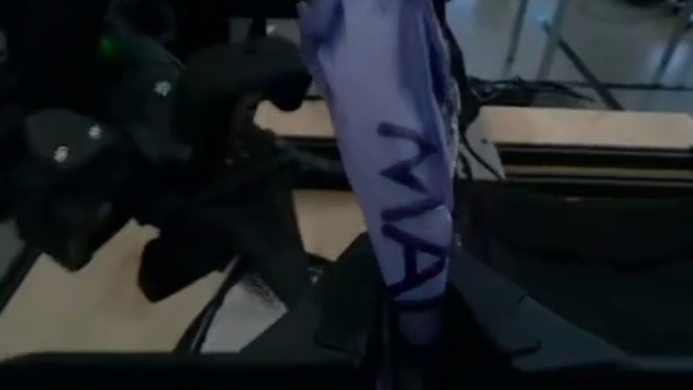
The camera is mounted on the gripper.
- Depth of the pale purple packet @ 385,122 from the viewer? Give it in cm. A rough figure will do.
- about 7 cm
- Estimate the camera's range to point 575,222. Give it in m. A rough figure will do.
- about 0.40 m
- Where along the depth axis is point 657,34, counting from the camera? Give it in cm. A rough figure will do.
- about 321 cm
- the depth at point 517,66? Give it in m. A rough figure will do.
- about 2.77 m
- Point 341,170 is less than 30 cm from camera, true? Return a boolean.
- false
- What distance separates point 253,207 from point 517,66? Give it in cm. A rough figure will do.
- about 283 cm
